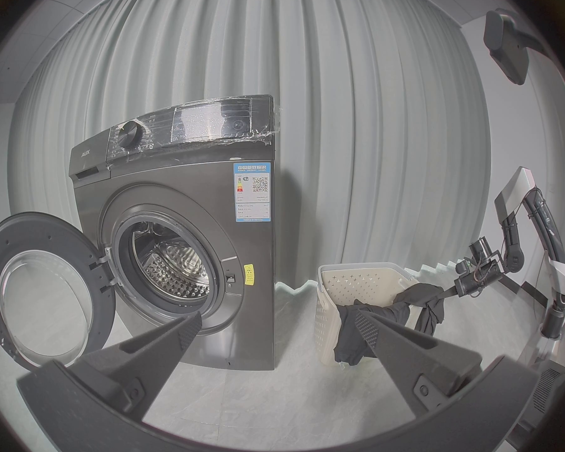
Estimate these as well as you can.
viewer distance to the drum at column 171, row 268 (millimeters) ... 589
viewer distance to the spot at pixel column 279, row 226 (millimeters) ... 940
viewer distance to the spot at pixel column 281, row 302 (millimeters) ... 901
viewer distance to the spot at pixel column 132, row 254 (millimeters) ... 391
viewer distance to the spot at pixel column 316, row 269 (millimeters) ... 1048
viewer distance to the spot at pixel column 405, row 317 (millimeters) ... 402
